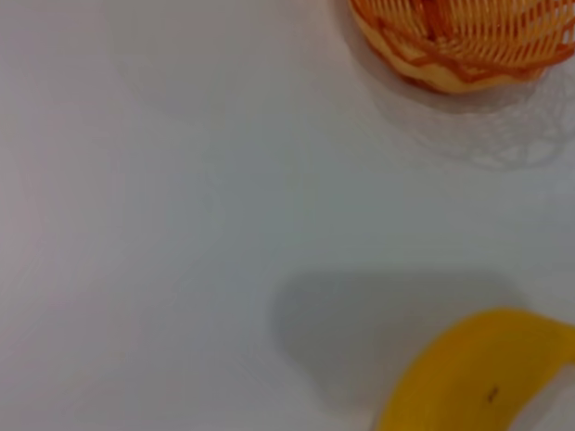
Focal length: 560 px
estimated depth of the spot at (422, 167) ... 25 cm
estimated depth of the spot at (521, 353) ... 20 cm
estimated depth of the spot at (567, 315) ... 23 cm
estimated depth of the spot at (45, 317) ... 20 cm
estimated depth of the spot at (133, 56) ... 25 cm
estimated depth of the spot at (524, 213) ... 24 cm
the spot at (29, 303) camera range ... 20 cm
the spot at (567, 315) to the spot at (524, 213) dist ... 5 cm
